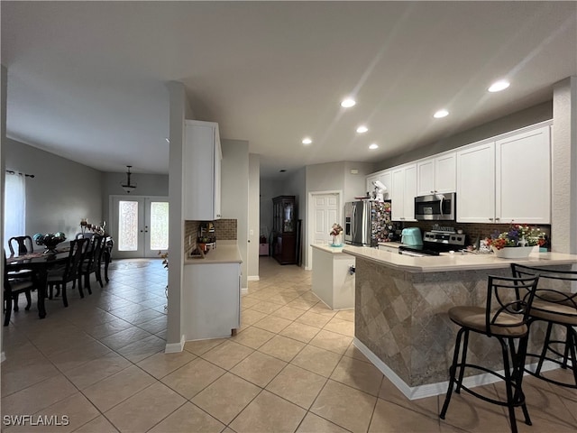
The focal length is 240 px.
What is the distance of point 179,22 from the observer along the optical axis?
1677mm

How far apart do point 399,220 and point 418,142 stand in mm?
1514

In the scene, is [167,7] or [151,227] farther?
[151,227]

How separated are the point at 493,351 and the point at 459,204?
2.17m

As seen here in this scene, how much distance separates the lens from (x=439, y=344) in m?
1.92

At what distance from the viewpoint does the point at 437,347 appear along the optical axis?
191cm

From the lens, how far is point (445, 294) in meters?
1.92

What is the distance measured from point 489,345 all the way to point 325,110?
291 cm

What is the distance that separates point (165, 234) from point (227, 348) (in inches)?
257

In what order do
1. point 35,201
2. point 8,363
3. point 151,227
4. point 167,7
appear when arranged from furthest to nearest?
point 151,227, point 35,201, point 8,363, point 167,7

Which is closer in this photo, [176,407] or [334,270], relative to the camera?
[176,407]

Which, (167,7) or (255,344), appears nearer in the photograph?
(167,7)

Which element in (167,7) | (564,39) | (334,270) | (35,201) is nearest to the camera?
(167,7)

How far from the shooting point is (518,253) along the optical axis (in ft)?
6.80

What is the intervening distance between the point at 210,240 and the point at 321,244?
74.8 inches

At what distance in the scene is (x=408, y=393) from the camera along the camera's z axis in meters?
1.84

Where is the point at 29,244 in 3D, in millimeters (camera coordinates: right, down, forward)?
(-4996, 530, 4621)

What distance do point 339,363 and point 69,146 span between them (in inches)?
244

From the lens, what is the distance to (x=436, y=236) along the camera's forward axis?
407 cm

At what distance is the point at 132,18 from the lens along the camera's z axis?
1.64 metres

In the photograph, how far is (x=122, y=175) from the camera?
301 inches

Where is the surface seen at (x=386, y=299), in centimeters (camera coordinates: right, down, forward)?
(86, 73, 211)

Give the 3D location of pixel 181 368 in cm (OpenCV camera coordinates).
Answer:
(-97, 138, 217)
